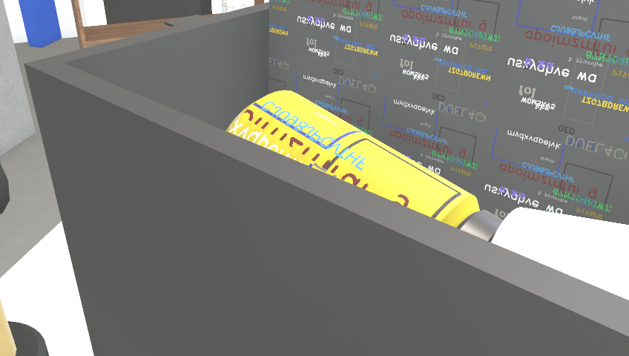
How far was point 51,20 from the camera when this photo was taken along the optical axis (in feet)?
10.079

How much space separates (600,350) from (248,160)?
117 millimetres

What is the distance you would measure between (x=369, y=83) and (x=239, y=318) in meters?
0.154

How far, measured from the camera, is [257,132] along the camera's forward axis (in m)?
0.265

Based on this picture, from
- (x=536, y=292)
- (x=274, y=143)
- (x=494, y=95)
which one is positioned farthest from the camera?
(x=494, y=95)

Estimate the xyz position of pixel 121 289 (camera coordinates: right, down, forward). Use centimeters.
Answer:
(-10.0, 5.8, 30.4)

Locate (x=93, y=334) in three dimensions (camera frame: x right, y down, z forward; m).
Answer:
(-0.135, 0.096, 0.359)

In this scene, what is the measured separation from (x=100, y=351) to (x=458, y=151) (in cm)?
24.6

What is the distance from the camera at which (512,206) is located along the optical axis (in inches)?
11.58

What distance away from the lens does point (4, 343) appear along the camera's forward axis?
34.8 centimetres

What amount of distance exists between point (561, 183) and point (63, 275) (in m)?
0.390

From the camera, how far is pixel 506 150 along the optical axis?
0.287 m

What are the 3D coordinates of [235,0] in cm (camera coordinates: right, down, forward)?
(-28.5, -64.1, 212.5)

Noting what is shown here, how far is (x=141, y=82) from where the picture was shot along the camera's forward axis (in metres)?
0.317

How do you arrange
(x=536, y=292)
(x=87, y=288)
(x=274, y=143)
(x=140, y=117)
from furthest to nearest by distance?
(x=87, y=288), (x=274, y=143), (x=140, y=117), (x=536, y=292)

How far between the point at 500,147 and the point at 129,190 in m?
0.176

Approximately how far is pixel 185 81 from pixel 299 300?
18.0 centimetres

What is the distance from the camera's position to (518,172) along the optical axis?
28.7 centimetres

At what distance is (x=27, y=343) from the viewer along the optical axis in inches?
14.65

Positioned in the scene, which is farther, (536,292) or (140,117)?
(140,117)

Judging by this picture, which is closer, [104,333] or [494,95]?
[494,95]

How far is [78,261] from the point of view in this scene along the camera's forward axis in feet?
1.076
